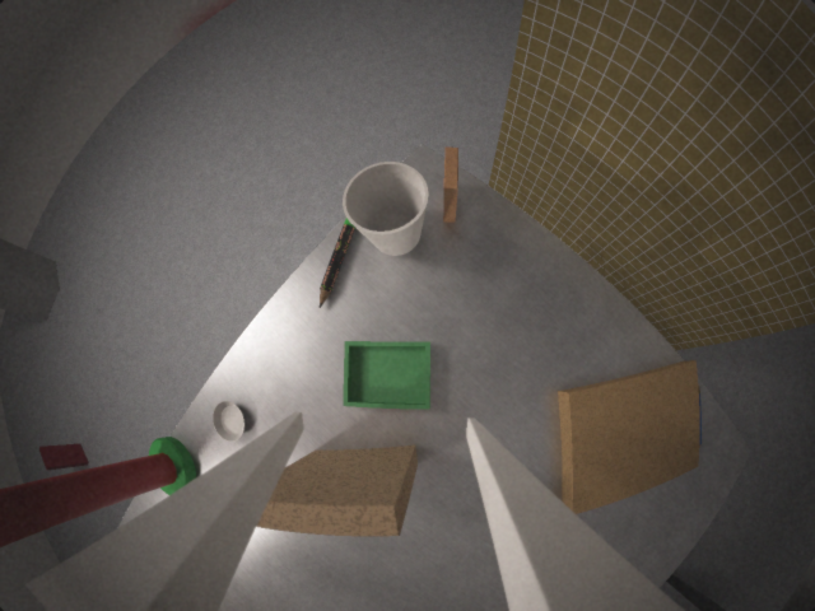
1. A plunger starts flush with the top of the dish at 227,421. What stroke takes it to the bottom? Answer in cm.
0.9 centimetres
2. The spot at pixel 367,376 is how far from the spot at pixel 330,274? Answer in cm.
11.9 centimetres
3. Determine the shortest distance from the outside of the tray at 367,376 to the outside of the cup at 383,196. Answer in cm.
9.6 centimetres
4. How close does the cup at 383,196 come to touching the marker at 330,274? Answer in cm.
1.8 centimetres
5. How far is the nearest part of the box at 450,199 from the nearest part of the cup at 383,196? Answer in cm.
1.8 centimetres
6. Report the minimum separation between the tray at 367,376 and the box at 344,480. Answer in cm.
4.1 centimetres
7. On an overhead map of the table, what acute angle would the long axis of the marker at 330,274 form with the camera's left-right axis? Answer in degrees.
73°
